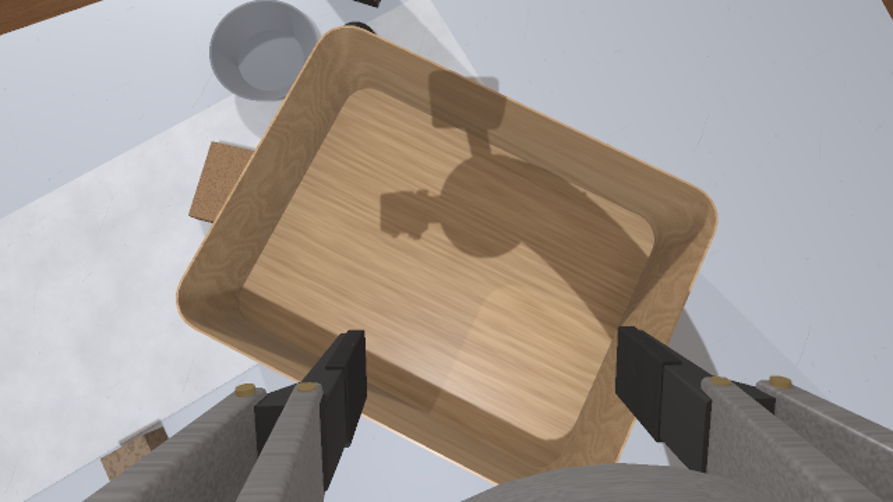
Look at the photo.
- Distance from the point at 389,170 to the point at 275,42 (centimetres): 18.2 centimetres
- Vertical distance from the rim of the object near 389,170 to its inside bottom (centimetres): 10.3 centimetres
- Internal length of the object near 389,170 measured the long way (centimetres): 34.2 centimetres
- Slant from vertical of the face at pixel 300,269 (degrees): 90 deg
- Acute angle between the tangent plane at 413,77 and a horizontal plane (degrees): 90 deg
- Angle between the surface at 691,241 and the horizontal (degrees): 90 deg
